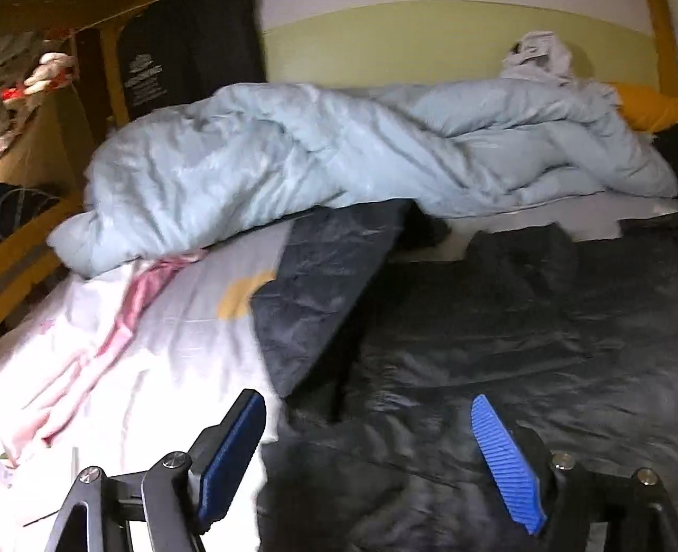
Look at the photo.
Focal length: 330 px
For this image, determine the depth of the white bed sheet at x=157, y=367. Approximately 0.353 m
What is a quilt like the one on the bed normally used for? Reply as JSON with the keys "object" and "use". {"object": "quilt", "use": "keeping a person warm in bed"}
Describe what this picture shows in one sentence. A gripper with two blue-padded fingers is held over a bed where a black jacket-like garment is spread out, with a rumpled pale blue quilt behind it and a pink and white cloth to the left.
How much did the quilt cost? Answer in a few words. Can't tell from the photo.
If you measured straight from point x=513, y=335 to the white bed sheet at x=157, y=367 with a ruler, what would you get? Approximately 0.405 m
